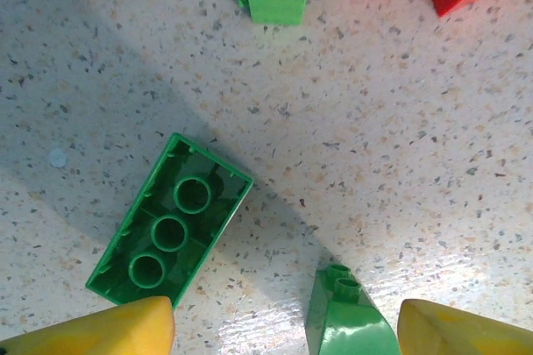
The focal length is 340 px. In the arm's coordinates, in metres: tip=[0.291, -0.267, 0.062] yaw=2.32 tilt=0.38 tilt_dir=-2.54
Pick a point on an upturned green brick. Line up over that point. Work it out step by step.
Upturned green brick: at (171, 231)
Where the gripper would land: (278, 261)
Offset right in the picture ≈ -0.042 m
Offset up in the picture ≈ 0.015 m
Picture right, in the arm's axes = (cos(yaw), sin(yaw)) = (cos(2.32), sin(2.32)) = (-0.681, 0.732)
Picture up, in the arm's axes = (-sin(yaw), cos(yaw)) = (-0.732, -0.681)
Move = offset right × picture right + offset up × picture up = -0.042 × (-0.681, 0.732) + 0.015 × (-0.732, -0.681) = (0.018, -0.041) m
Target = tip + move = (0.291, -0.267) + (0.018, -0.041) = (0.309, -0.308) m
Length of the move = √(0.018² + (-0.041)²) = 0.045 m
Lined up before moving (within 0.02 m)? 0.045 ≥ 0.02, so no
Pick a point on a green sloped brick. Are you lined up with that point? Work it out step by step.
Green sloped brick: at (355, 332)
Where the gripper would land: (278, 261)
Offset right in the picture ≈ 0.025 m
Offset up in the picture ≈ -0.015 m
Picture right, in the arm's axes = (cos(yaw), sin(yaw)) = (cos(2.32), sin(2.32)) = (-0.681, 0.732)
Picture up, in the arm's axes = (-sin(yaw), cos(yaw)) = (-0.732, -0.681)
Move = offset right × picture right + offset up × picture up = 0.025 × (-0.681, 0.732) + (-0.015) × (-0.732, -0.681) = (-0.006, 0.029) m
Target = tip + move = (0.291, -0.267) + (-0.006, 0.029) = (0.285, -0.238) m
Length of the move = √((-0.006)² + 0.029²) = 0.030 m
Lined up (within 0.02 m)? 0.030 ≥ 0.02, so no
